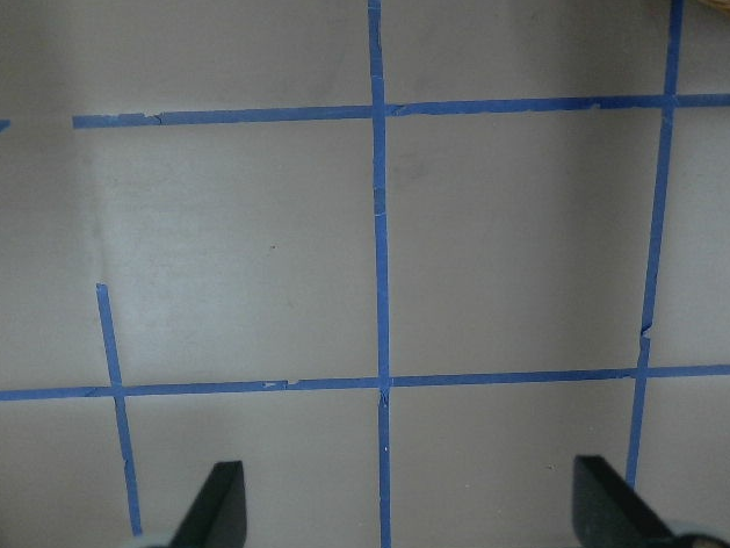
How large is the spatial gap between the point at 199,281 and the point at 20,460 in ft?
0.844

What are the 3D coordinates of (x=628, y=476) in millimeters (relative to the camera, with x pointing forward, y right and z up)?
(523, 257, -197)

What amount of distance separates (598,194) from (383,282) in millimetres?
197

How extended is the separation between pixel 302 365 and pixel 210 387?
8.8cm

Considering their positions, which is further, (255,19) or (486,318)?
(486,318)

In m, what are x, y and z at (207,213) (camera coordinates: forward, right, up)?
(0.458, -0.134, 0.052)

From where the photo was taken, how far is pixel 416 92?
17.15 inches

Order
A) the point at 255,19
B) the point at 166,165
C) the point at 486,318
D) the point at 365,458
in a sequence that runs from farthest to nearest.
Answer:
the point at 365,458
the point at 486,318
the point at 166,165
the point at 255,19

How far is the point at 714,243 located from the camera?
46.8cm

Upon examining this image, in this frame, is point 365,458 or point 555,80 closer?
point 555,80

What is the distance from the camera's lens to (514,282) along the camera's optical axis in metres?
0.475

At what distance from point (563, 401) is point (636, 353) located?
7.9cm

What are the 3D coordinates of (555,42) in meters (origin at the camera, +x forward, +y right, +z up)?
(0.427, 0.151, 0.183)

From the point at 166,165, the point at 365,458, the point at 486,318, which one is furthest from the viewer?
the point at 365,458

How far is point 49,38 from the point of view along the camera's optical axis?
1.392 feet

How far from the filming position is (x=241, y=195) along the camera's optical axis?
1.492 ft

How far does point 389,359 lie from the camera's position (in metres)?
0.492

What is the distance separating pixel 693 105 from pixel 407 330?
0.301m

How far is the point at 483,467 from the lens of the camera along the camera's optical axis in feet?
1.705

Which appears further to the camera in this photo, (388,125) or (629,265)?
(629,265)

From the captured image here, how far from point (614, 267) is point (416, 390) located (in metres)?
0.207

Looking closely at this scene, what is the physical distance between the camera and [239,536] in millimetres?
139

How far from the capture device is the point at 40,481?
0.521m
